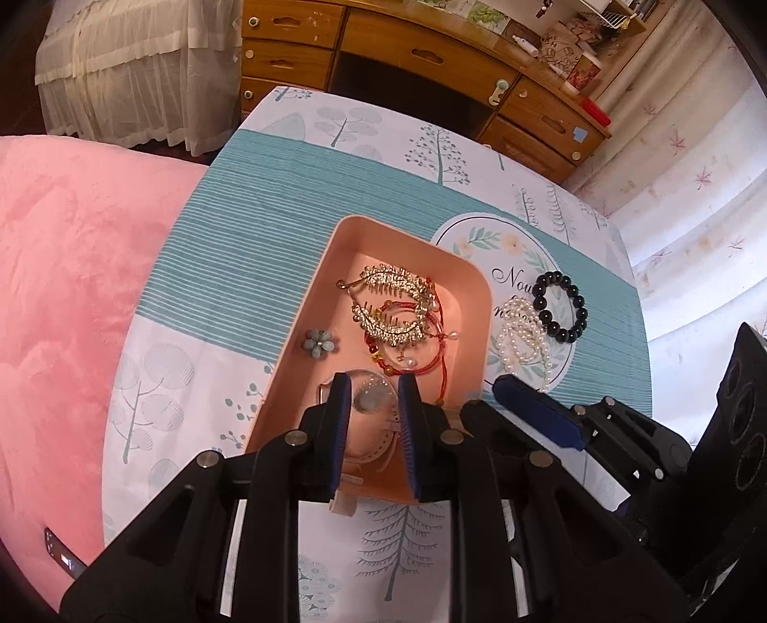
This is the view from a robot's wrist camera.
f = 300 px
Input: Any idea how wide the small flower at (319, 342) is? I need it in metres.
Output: About 0.022 metres.
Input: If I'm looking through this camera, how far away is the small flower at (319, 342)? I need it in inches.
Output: About 7.8 inches.
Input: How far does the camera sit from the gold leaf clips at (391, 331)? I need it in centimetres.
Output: About 21.3 centimetres.
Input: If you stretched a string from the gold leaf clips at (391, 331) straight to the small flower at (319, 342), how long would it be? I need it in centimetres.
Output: About 5.3 centimetres.
